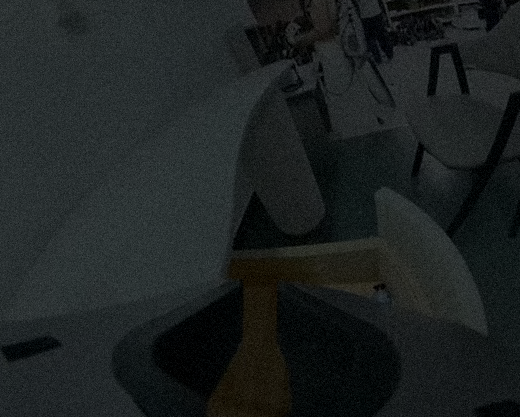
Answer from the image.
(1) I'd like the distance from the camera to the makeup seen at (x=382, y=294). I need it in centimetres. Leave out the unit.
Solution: 28.3
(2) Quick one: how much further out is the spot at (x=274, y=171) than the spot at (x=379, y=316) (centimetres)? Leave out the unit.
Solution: 75.6
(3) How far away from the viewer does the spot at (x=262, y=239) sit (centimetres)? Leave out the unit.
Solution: 118.3
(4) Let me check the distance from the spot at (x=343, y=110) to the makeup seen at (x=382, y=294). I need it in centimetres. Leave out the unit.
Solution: 155.7
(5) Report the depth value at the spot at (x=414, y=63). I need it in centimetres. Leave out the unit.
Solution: 239.5
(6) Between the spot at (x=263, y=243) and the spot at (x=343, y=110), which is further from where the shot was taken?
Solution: spot at (x=343, y=110)
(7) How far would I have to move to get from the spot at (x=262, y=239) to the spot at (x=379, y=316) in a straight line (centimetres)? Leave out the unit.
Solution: 112.0
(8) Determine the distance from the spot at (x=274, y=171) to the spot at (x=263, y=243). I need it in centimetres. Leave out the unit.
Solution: 47.3
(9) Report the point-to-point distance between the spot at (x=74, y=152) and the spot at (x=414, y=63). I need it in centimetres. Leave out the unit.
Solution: 411.3
